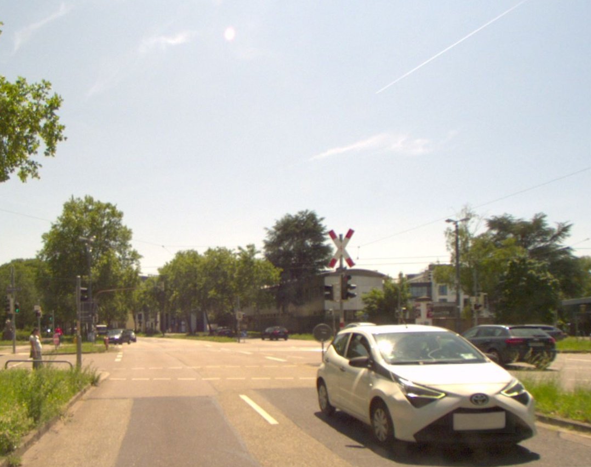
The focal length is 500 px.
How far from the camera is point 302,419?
8.15 meters

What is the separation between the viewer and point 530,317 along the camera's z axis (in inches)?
2273

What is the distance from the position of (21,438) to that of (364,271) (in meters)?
72.0

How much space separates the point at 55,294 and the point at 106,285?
9151 millimetres

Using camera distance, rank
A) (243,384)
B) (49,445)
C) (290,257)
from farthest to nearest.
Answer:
(290,257) > (243,384) > (49,445)

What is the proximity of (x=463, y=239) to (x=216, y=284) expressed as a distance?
115 ft

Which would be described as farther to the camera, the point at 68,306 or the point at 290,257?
the point at 290,257

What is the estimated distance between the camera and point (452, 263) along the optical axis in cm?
5668

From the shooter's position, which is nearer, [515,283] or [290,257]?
[515,283]

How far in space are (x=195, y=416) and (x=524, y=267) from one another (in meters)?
51.5

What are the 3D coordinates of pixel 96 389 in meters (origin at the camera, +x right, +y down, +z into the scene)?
(-5.06, 3.88, 11.60)

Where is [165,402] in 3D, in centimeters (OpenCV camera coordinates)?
(-276, 354, 999)

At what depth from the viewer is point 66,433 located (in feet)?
22.7

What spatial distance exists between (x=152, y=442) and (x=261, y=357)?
15021 millimetres

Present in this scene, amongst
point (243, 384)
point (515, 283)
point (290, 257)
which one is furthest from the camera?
point (290, 257)

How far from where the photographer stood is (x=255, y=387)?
11.8m

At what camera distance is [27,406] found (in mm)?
6358

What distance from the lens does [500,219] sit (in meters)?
85.4

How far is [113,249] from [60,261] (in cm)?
691

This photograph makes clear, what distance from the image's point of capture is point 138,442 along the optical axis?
6474 millimetres

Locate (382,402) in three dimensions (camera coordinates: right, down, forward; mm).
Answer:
(1082, 2168, 6606)

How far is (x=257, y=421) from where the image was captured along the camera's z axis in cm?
790

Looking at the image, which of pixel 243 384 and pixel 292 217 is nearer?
pixel 243 384
